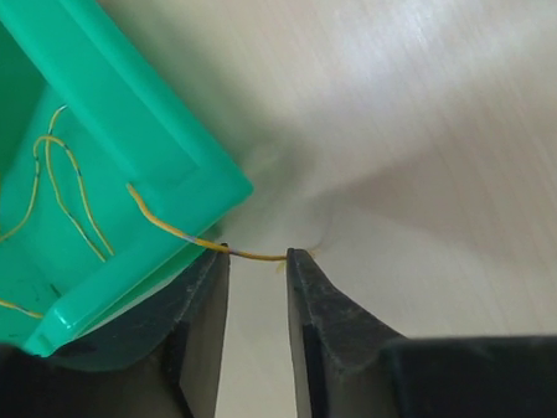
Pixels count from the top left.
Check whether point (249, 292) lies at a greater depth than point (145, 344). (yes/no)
yes
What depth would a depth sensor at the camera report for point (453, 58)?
~0.134m
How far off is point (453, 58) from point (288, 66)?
~0.052m
